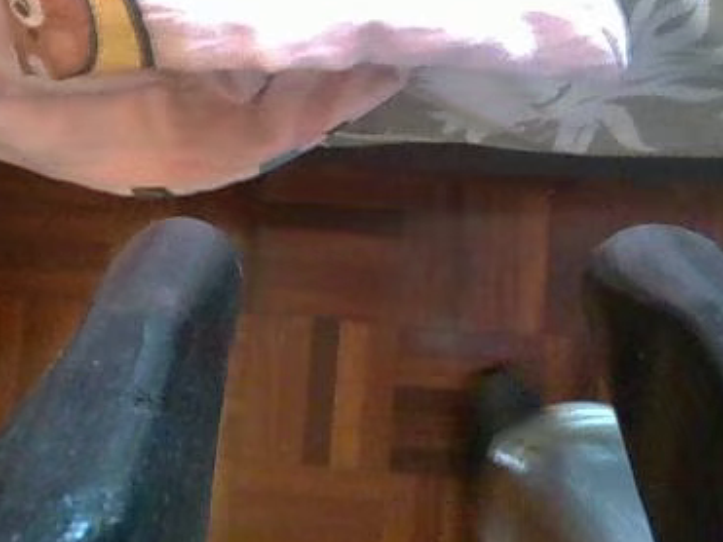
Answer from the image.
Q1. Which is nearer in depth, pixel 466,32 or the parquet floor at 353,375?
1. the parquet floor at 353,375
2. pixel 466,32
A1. 2.

